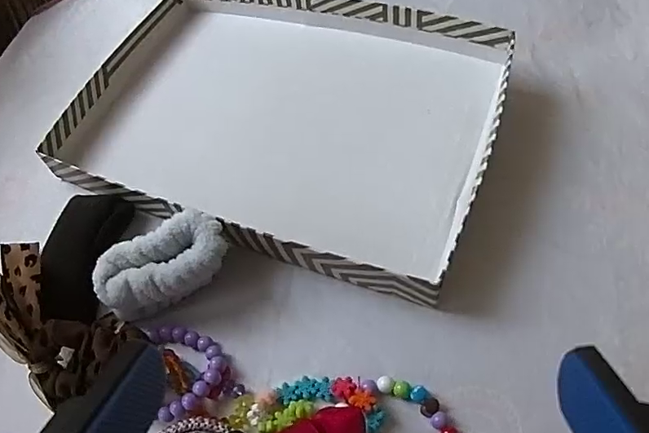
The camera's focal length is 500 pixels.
Which side edge, left or right, could the fluffy white scrunchie reach with the shorter sideways trip?
=> left
Compared with panning left, does panning the camera right carry more or less chance of the fluffy white scrunchie blocking the middle of the view?
=> less
